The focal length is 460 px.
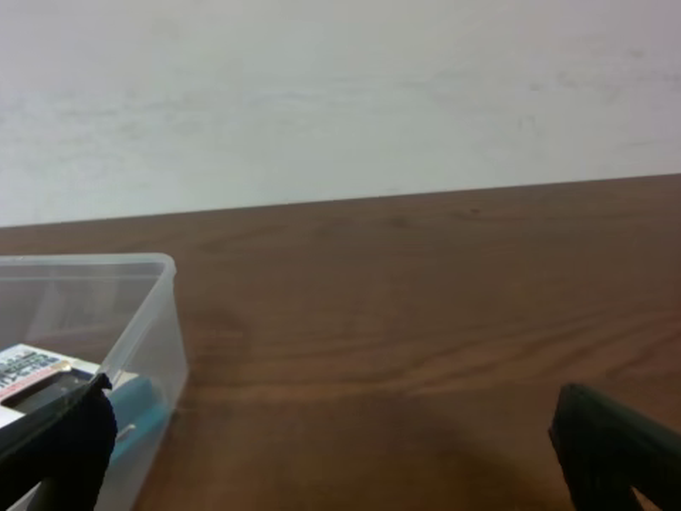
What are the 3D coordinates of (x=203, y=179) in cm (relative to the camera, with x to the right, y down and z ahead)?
(-17.8, -9.9, 59.3)

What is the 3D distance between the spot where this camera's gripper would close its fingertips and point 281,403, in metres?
0.240

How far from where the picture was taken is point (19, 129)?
0.546 metres

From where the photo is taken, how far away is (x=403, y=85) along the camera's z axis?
21.69 inches

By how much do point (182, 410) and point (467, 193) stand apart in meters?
0.452

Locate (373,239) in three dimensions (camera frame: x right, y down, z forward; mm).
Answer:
(37, -19, 523)

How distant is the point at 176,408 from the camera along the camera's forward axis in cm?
32.2

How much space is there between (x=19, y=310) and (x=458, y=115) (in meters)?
0.505

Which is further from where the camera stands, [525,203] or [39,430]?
[525,203]

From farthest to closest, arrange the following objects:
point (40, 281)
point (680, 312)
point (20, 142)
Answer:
1. point (20, 142)
2. point (680, 312)
3. point (40, 281)

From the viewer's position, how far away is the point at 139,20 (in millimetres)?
495

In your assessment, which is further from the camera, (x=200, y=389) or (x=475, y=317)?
(x=475, y=317)

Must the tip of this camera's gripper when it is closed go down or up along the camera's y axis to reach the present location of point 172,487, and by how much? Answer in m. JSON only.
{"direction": "down", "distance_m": 0.103}

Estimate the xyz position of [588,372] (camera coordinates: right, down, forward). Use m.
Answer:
(0.176, 0.083, 0.330)

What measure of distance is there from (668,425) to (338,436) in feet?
0.674

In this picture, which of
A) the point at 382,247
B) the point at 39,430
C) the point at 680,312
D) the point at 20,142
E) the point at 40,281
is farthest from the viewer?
the point at 20,142

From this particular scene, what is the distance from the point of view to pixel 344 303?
422mm

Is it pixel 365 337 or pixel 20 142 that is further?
pixel 20 142

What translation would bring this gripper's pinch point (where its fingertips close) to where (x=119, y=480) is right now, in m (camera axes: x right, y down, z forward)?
(-0.124, 0.094, 0.164)

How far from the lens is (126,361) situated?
233 millimetres

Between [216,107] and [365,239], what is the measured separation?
239 millimetres

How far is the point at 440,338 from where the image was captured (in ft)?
1.219

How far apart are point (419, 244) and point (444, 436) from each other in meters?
0.251

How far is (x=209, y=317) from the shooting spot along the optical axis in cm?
41.4

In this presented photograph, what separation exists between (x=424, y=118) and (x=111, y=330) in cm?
42.6

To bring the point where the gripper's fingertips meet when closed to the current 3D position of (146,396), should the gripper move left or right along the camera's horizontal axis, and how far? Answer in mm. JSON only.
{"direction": "left", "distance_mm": 117}

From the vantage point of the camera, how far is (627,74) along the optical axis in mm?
565
